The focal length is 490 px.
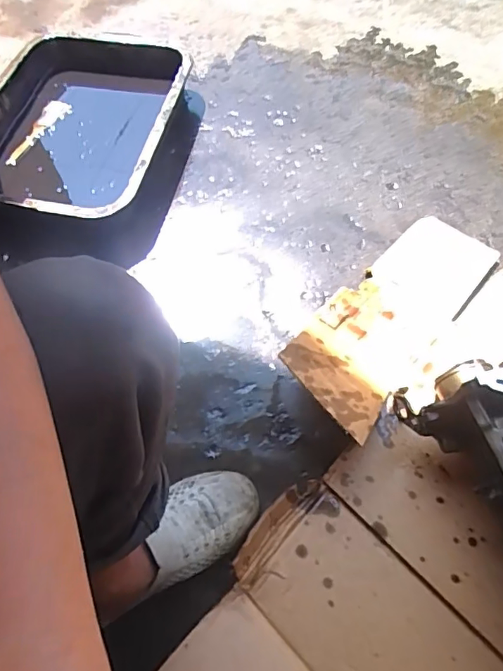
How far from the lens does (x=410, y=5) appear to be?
51.66 inches

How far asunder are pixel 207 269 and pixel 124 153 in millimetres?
334

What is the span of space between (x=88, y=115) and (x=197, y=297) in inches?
21.04

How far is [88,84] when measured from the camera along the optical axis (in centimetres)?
111.3

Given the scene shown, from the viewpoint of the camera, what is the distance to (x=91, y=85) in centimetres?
111.2

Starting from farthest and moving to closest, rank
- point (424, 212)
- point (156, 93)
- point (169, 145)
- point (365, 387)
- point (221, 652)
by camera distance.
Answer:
point (156, 93), point (169, 145), point (424, 212), point (365, 387), point (221, 652)

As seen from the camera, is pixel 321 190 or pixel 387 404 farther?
pixel 321 190

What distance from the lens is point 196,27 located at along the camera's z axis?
115.2 cm

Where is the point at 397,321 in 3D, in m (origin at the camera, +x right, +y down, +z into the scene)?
(0.227, -0.023, 0.773)

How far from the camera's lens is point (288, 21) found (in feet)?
3.854

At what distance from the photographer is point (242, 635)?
24.17 inches

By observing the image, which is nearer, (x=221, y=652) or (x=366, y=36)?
(x=221, y=652)

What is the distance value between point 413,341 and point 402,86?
645 mm

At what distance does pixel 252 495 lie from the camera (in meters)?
0.651

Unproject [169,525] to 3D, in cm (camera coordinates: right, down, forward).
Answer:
(-9.8, 22.2, 61.6)

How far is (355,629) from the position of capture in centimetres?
61.9

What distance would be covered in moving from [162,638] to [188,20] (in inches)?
50.04

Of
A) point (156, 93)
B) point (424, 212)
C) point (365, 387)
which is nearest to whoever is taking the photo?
point (365, 387)

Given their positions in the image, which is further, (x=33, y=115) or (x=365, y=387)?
(x=33, y=115)

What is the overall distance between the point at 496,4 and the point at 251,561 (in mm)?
1543

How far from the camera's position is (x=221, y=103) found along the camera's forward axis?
106.0cm

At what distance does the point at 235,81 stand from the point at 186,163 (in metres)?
0.284

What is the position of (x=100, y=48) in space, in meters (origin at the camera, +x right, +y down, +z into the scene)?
(-0.340, -0.647, 1.040)
